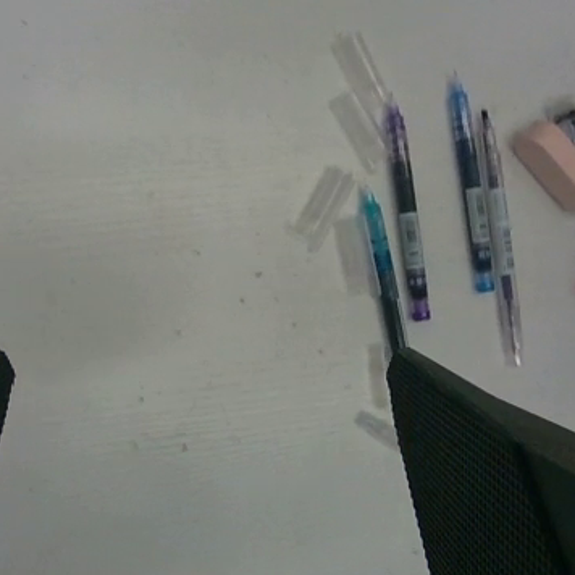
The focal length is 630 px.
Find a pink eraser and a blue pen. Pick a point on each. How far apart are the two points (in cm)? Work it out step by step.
Pink eraser: at (548, 154), depth ≈ 34.1 cm
Blue pen: at (477, 215), depth ≈ 34.5 cm
Offset across the image ≈ 5.0 cm
Depth offset = 34.5 − 34.1 = 0.4 cm
Total distance = √(offset across the image² + depth offset²) = √(5.0² + 0.4²) = 5.0 cm
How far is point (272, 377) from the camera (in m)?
0.32
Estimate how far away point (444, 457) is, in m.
0.11
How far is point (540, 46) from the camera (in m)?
0.37
